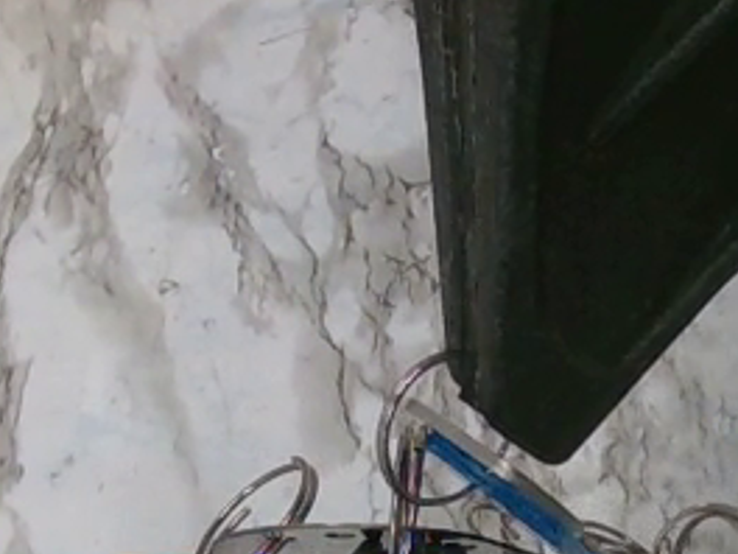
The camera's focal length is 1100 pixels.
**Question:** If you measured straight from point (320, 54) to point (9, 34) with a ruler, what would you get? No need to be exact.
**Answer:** Best guess: 0.15 m.

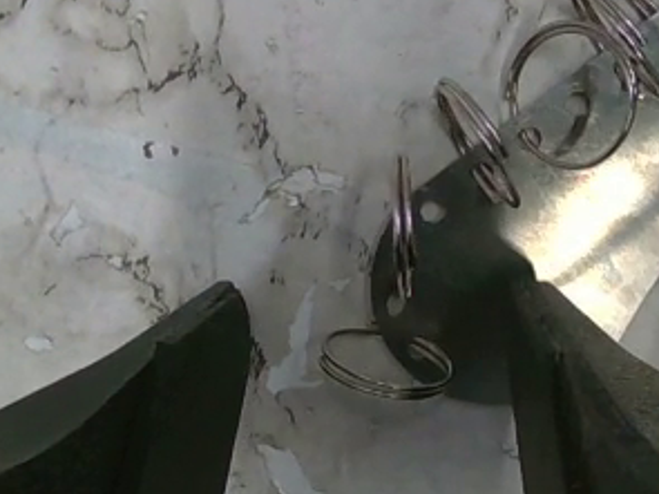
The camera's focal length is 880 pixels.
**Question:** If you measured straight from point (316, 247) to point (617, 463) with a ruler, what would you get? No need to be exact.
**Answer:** Best guess: 0.09 m.

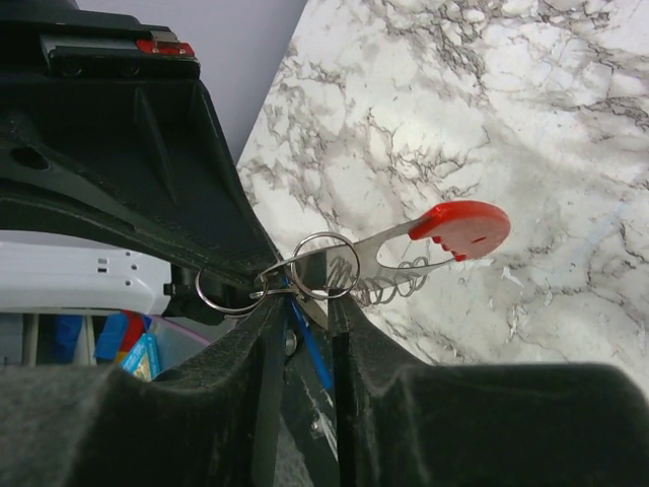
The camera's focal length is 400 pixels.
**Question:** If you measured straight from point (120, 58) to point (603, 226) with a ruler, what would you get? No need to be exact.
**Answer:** Best guess: 0.28 m.

